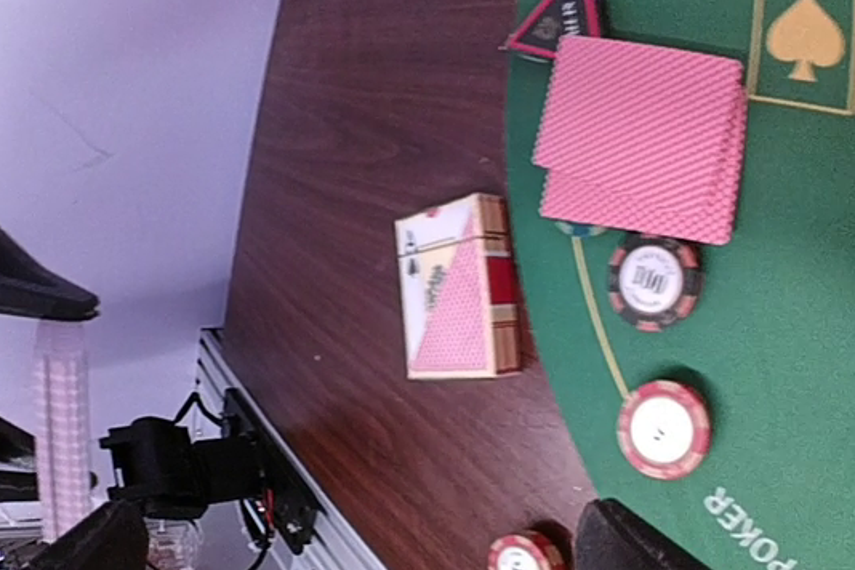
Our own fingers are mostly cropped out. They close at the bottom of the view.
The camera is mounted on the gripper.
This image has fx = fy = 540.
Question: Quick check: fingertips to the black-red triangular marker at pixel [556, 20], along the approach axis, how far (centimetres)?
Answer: Around 19.1 centimetres forward.

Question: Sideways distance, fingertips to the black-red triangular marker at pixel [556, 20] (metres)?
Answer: Best guess: 0.094 metres right.

